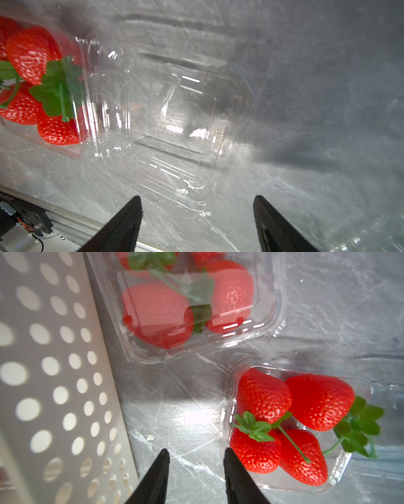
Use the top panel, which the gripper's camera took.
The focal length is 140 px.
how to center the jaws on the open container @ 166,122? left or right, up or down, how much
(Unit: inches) Move 1.1 inches left and 1.3 inches up.
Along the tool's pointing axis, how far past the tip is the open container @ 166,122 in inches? The open container @ 166,122 is 1.8 inches ahead.
